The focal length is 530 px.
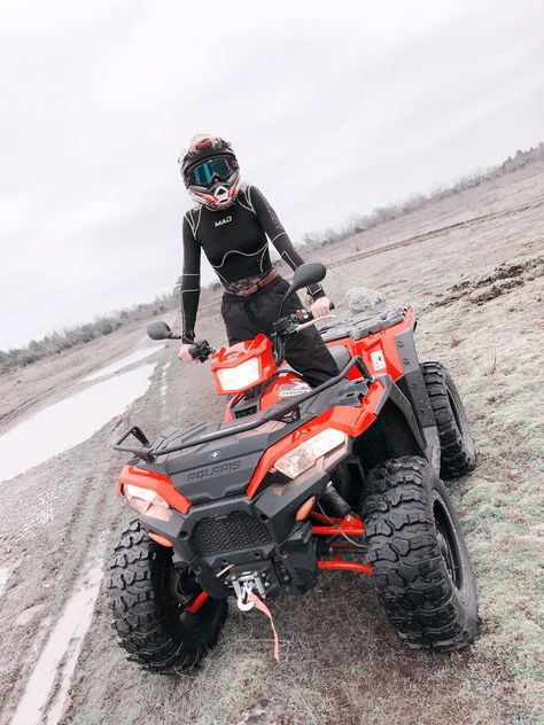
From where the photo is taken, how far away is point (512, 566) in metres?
2.64

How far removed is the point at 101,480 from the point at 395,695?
4385 millimetres

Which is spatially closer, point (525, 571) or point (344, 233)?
point (525, 571)

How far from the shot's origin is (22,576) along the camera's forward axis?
4.30 meters

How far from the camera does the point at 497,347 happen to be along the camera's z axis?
18.3 ft

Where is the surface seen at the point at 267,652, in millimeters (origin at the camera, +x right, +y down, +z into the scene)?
(-20, 1447, 2654)

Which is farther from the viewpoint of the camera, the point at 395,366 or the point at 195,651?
the point at 395,366

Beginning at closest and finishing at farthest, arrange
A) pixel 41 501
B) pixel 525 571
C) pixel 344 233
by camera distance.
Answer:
pixel 525 571, pixel 41 501, pixel 344 233

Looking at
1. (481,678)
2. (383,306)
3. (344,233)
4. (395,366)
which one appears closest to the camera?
(481,678)

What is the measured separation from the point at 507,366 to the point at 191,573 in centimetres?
359

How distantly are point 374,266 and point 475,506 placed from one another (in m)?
14.1

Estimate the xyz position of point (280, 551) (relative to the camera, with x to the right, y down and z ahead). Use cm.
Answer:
(3, 77, 216)

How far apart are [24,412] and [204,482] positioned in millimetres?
12052

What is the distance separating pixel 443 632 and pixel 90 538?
3.29 m

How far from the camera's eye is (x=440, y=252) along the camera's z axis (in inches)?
540

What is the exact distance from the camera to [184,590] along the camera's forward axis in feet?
9.00

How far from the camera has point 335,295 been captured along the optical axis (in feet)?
45.8

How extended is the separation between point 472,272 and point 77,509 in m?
7.84

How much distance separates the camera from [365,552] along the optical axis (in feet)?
7.96

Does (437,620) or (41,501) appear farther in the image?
(41,501)

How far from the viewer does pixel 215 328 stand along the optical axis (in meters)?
15.6

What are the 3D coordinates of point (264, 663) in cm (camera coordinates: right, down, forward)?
(-4, 146, 257)

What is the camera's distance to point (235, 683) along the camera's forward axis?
2.49 meters
